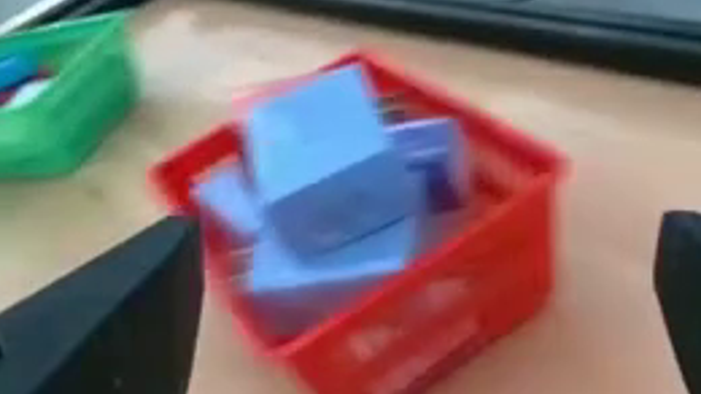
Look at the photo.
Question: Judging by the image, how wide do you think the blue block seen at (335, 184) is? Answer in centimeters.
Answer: I'd say 4.4 cm.

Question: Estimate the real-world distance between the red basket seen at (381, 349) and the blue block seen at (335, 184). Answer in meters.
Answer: Around 0.052 m.

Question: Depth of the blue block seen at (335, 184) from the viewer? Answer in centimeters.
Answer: Approximately 26.9 cm.

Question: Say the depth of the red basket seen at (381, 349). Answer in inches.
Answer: Depth: 10.6 in.

